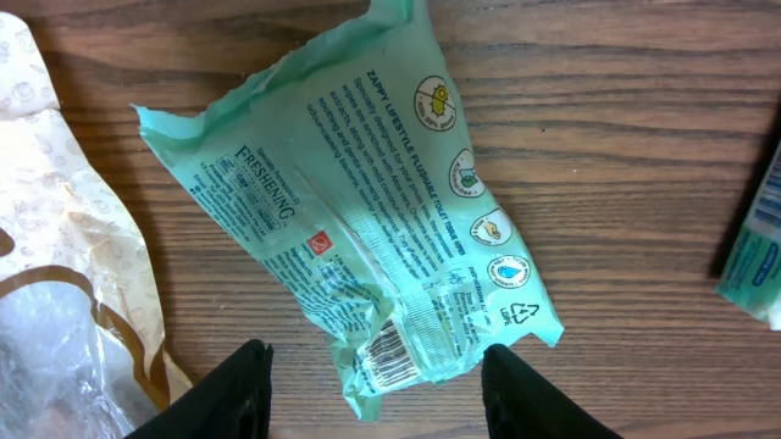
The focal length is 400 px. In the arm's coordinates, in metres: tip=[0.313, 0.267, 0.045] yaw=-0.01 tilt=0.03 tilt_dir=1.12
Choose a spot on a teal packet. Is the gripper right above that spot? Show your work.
Teal packet: at (749, 285)
Going straight down, the gripper lands at: (385, 258)
Error right in the image: about 0.116 m
Error up in the image: about 0.000 m
Image right, in the arm's axes = (cos(yaw), sin(yaw)) = (cos(-0.01), sin(-0.01)) = (1.000, -0.010)
Image up, in the arm's axes = (-sin(yaw), cos(yaw)) = (0.010, 1.000)
Move = error right * image right + error up * image up = 0.116 * (1.000, -0.010) + 0.000 * (0.010, 1.000) = (0.116, -0.001) m
Target = tip + move = (0.313, 0.267) + (0.116, -0.001) = (0.429, 0.266) m
Distance to move = sqrt(0.116^2 + (-0.001)^2) = 0.116 m
Lined up (within 0.02 m)? 0.116 >= 0.02, so no
